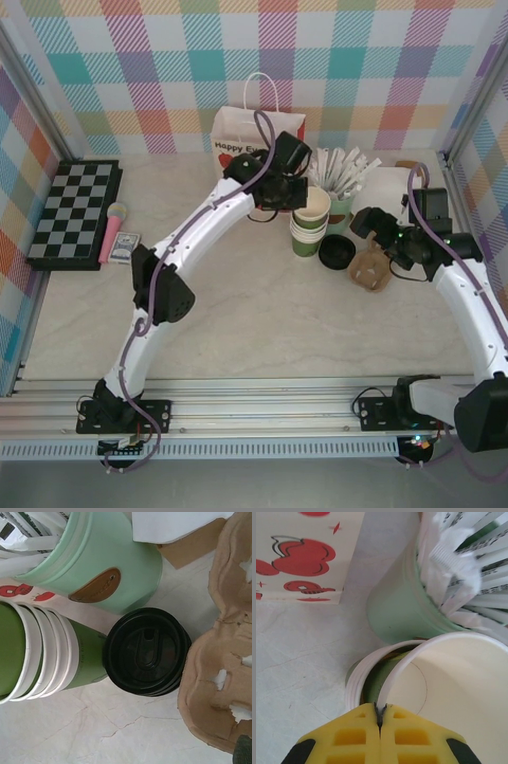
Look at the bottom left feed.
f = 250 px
With depth held fixed, what translation aligns the gripper with the mint cup seen at (100, 553)?
(A) left: 10 mm, then up: 57 mm
(B) left: 10 mm, then down: 57 mm
(A)
Is the gripper going to be short of the mint cup seen at (100, 553) even after moving 390 mm in the direction it points?
(A) No
(B) Yes
(A)
I want to know how far the takeout coffee seen at (145, 650) is from the camera.
(A) 281 mm
(B) 445 mm
(C) 178 mm
(A)
Lateral offset direction of the takeout coffee seen at (145, 650) relative to the TCP: left or right?
(A) left
(B) right
(B)
